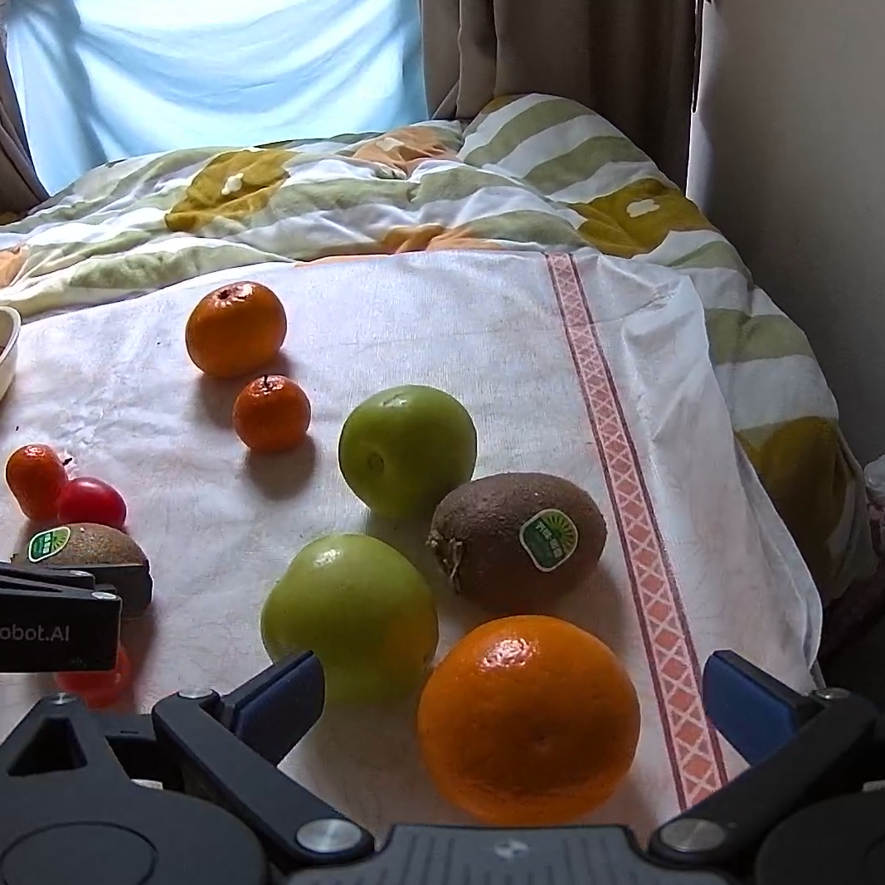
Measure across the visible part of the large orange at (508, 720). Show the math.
Real size ~ 6.1 cm
Edges: (417, 725), (639, 715)
Apparent size = sqrt((639 - 417)**2 + (725 - 715)**2) = 222 px
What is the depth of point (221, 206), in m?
0.871
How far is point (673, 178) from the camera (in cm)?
129.5
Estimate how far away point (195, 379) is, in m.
0.321
